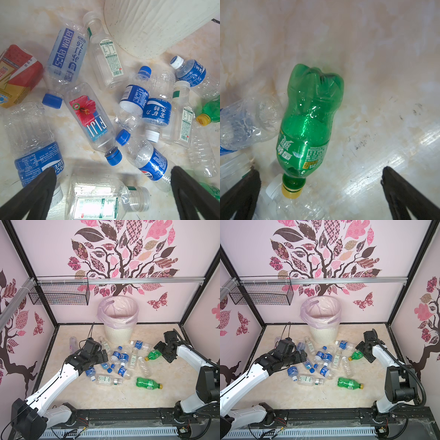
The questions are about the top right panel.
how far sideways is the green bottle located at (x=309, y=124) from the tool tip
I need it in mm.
10 to the left

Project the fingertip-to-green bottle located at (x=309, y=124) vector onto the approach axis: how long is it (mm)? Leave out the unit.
49

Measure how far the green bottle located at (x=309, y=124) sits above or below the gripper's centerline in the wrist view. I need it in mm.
8 up

